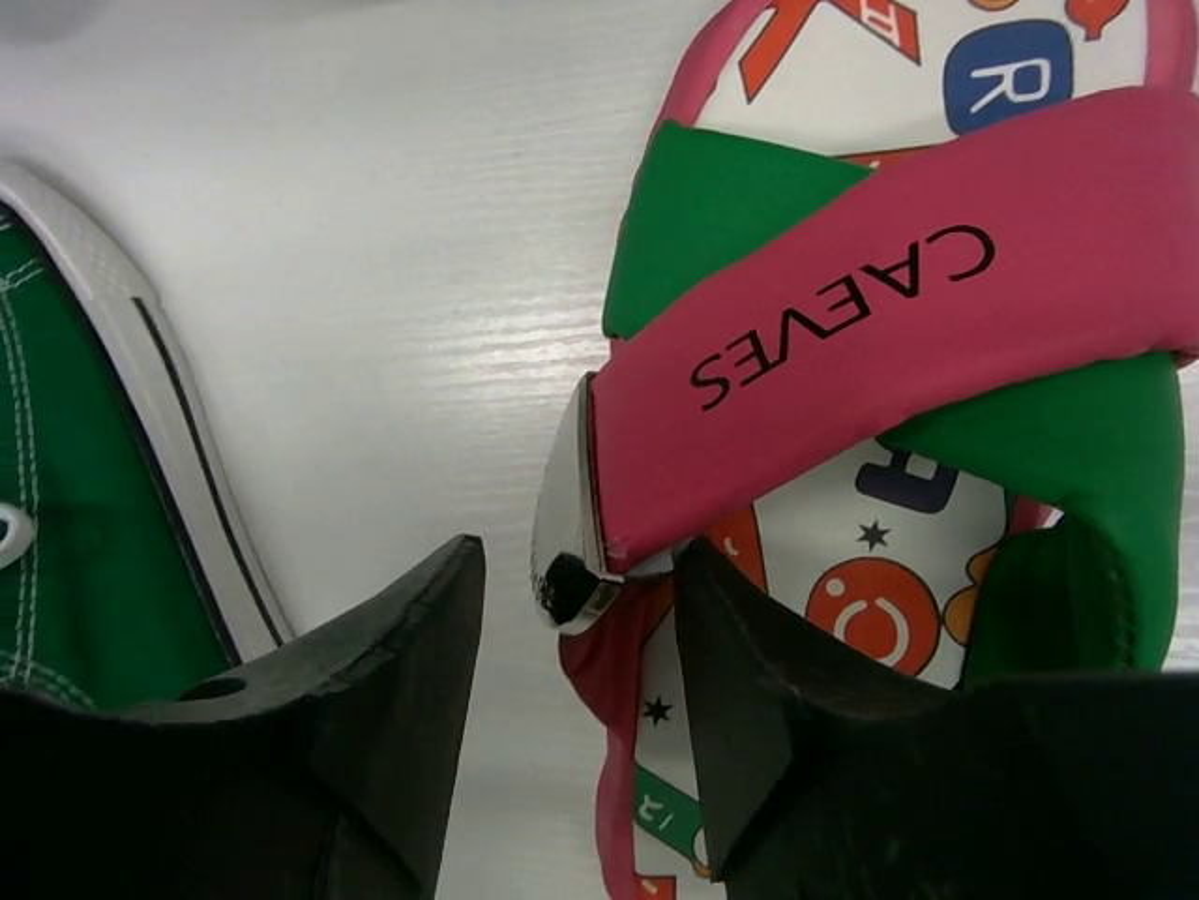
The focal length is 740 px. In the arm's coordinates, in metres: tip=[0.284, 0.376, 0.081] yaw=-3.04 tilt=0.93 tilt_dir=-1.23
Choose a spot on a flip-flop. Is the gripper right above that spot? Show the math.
Flip-flop: pixel (881, 544)
Going straight down, the gripper lands at: (577, 551)
Offset right in the image: about 0.058 m
Offset up in the image: about 0.000 m
Image right, in the arm's axes = (cos(yaw), sin(yaw)) = (cos(-3.04), sin(-3.04)) = (-0.995, -0.101)
Image up, in the arm's axes = (-sin(yaw), cos(yaw)) = (0.101, -0.995)
Move = offset right * image right + offset up * image up = 0.058 * (-0.995, -0.101) + 0.000 * (0.101, -0.995) = (-0.058, -0.006) m
New position = tip + move = (0.284, 0.376) + (-0.058, -0.006) = (0.226, 0.370) m
Distance to move = sqrt((-0.058)^2 + (-0.006)^2) = 0.058 m
Lined up (within 0.02 m)? 0.058 >= 0.02, so no
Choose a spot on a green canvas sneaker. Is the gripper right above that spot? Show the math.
Green canvas sneaker: pixel (135, 591)
Going straight down, the gripper lands at: (577, 551)
Offset right in the image: about -0.134 m
Offset up in the image: about -0.016 m
Image right, in the arm's axes = (cos(yaw), sin(yaw)) = (cos(-3.04), sin(-3.04)) = (-0.995, -0.101)
Image up, in the arm's axes = (-sin(yaw), cos(yaw)) = (0.101, -0.995)
Move = offset right * image right + offset up * image up = -0.134 * (-0.995, -0.101) + (-0.016) * (0.101, -0.995) = (0.132, 0.029) m
New position = tip + move = (0.284, 0.376) + (0.132, 0.029) = (0.416, 0.405) m
Distance to move = sqrt(0.132^2 + 0.029^2) = 0.135 m
Lined up (within 0.02 m)? 0.135 >= 0.02, so no
